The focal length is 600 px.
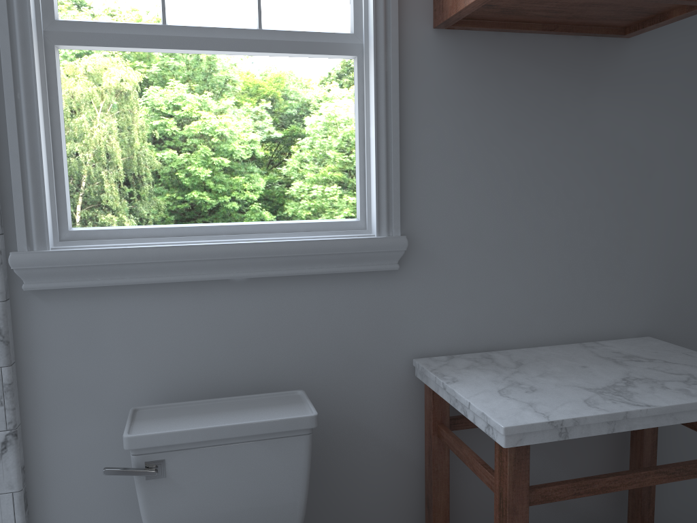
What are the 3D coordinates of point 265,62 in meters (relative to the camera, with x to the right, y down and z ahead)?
(-1.91, -4.58, 13.93)

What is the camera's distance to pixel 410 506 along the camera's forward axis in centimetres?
185

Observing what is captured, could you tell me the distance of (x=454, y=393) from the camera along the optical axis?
150 cm

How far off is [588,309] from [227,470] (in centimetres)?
122

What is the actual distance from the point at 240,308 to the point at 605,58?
133cm

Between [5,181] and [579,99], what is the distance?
161 centimetres

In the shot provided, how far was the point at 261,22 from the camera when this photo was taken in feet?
5.41

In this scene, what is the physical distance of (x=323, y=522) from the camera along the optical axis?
1.78m

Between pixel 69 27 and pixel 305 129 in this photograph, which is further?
pixel 305 129

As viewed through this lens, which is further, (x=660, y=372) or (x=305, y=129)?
(x=305, y=129)

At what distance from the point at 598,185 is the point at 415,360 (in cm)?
80

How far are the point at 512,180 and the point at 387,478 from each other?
3.19ft

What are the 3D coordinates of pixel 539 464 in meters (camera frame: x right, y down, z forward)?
(0.62, 0.65, 1.95)

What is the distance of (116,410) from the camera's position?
1.60 meters

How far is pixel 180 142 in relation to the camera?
13.5 metres

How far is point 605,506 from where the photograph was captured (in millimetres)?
2035

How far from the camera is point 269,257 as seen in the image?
1612mm

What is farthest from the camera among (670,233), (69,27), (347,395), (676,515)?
(676,515)

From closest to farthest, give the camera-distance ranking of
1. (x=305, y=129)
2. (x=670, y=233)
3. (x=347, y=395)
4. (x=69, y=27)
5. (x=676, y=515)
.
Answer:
(x=69, y=27)
(x=347, y=395)
(x=670, y=233)
(x=676, y=515)
(x=305, y=129)

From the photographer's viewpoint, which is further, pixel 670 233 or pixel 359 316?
pixel 670 233

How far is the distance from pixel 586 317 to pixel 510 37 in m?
0.90

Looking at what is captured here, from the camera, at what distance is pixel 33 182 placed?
4.80 feet

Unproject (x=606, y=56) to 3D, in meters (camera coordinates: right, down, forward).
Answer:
(0.79, -0.63, 1.85)
